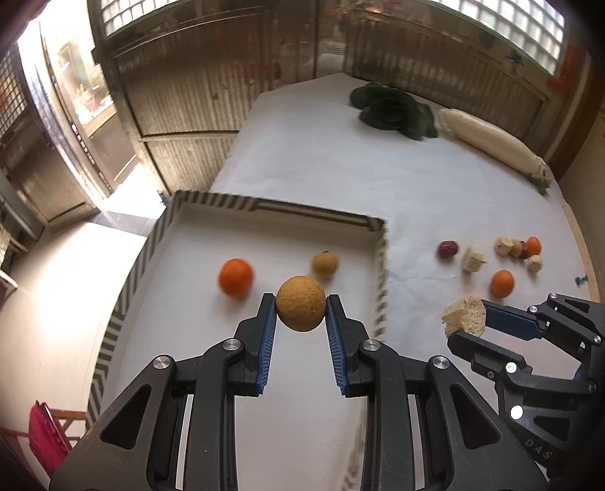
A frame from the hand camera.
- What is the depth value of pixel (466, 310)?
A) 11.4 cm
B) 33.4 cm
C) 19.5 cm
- A)
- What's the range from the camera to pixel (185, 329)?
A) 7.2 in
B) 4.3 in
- A)
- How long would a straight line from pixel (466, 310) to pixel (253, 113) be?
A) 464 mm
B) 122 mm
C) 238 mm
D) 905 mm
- A)
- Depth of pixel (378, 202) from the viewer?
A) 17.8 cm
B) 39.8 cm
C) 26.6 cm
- C)
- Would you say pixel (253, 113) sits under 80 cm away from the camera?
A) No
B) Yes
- B)
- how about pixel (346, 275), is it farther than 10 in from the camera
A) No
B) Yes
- A)
